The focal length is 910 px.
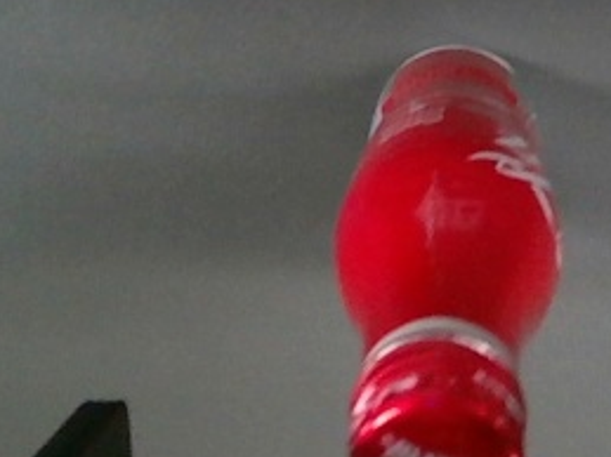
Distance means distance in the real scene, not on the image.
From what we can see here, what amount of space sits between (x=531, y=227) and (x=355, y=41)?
0.14 m

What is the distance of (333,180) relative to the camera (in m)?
0.32

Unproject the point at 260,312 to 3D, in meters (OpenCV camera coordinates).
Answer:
(-0.015, 0.029, 0.339)

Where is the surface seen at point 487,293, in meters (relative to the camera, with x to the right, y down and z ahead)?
(0.032, 0.011, 0.162)

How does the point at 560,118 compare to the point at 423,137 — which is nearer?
the point at 423,137

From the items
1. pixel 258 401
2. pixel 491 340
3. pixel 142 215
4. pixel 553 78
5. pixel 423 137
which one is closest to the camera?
pixel 491 340

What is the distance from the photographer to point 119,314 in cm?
34.8

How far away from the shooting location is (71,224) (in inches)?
13.25

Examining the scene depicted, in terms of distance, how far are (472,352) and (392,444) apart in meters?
0.02

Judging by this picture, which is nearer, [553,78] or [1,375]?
[553,78]

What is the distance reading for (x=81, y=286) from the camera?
0.35m

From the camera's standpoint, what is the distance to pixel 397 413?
133 mm

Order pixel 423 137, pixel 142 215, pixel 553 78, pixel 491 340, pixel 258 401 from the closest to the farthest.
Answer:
pixel 491 340
pixel 423 137
pixel 553 78
pixel 142 215
pixel 258 401

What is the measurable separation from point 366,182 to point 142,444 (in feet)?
0.69

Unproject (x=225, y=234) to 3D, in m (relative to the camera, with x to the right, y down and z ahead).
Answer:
(-0.027, 0.001, 0.329)

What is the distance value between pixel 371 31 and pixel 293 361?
0.12 m

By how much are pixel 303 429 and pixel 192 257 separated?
0.257ft

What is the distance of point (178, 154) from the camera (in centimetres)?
32.1

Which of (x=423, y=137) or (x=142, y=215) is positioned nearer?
(x=423, y=137)

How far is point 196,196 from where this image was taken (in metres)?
0.33

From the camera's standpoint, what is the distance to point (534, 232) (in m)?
0.17

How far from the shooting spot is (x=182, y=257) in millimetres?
335

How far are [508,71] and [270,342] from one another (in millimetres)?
132
